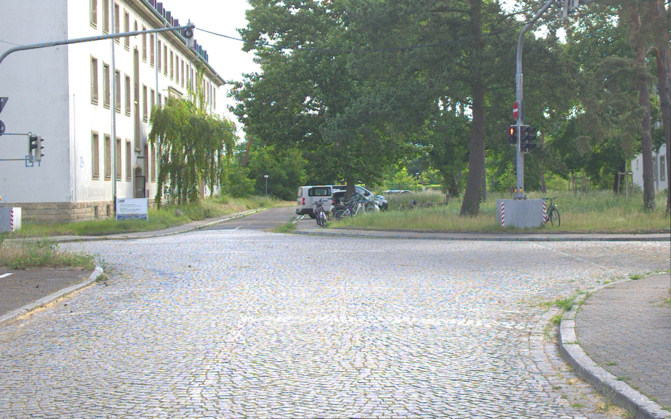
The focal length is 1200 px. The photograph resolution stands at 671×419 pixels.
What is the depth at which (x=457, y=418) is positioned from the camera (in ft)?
26.6

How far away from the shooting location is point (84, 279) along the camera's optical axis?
66.1 feet

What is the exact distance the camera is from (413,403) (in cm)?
859

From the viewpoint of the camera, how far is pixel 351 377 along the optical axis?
9.75 meters

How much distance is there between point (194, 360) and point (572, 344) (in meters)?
3.78

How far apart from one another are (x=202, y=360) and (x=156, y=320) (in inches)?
143

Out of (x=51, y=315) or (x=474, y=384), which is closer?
(x=474, y=384)

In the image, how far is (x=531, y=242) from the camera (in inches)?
1263

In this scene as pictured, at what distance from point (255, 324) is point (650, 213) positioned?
3320 cm

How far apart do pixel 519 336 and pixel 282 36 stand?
169ft

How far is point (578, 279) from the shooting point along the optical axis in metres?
20.1

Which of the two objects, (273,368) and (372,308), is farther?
(372,308)

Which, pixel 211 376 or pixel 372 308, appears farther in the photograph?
pixel 372 308

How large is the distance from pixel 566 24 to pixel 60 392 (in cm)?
3116

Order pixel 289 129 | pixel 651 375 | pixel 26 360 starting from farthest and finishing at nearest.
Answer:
pixel 289 129
pixel 26 360
pixel 651 375

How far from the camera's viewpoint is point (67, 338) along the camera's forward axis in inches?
502

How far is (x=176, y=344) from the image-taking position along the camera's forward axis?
469 inches

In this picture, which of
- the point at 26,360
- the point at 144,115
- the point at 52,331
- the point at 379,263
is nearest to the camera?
the point at 26,360

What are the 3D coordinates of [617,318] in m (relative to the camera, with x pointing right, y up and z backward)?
(3.20, -1.27, -13.49)

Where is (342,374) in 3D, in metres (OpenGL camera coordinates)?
(0.08, -1.39, -9.88)

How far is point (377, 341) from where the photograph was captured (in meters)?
11.9

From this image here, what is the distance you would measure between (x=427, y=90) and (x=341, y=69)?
1383 centimetres

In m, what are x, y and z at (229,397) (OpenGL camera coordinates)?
(-0.77, -1.41, -8.86)
